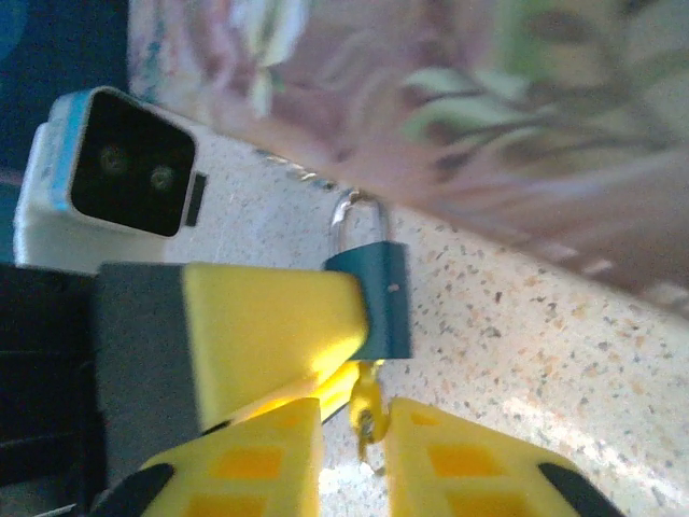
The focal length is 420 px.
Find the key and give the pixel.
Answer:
(366, 415)

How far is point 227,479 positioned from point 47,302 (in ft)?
0.275

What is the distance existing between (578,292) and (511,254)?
23 mm

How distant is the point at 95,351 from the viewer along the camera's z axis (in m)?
0.113

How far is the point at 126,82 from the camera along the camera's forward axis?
592mm

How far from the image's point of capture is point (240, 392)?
8.2cm

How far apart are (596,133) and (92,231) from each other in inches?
6.09

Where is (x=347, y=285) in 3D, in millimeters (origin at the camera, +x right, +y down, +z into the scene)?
(0, 5, 96)

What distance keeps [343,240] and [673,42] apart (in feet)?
0.445

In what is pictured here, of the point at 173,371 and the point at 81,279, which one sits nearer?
the point at 173,371

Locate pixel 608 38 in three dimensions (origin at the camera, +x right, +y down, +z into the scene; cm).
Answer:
(6.7, -5.7, 10.6)

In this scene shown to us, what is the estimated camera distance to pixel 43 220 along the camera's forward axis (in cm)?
13.1

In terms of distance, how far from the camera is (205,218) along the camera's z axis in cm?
36.4

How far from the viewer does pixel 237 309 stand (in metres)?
0.087

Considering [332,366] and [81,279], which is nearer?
[332,366]

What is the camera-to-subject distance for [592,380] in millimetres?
112

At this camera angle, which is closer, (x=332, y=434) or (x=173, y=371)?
(x=173, y=371)

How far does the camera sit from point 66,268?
0.133 meters
